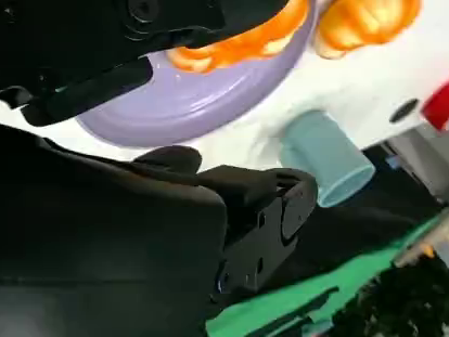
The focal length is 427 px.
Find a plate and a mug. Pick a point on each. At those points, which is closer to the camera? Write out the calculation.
Plate: pixel (169, 115), depth ≈ 35.6 cm
Mug: pixel (325, 157), depth ≈ 49.2 cm
Depths: 35.6 < 49.2
Closer to the camera: plate
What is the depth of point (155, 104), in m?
0.340
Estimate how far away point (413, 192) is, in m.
1.056
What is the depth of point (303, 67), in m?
0.435
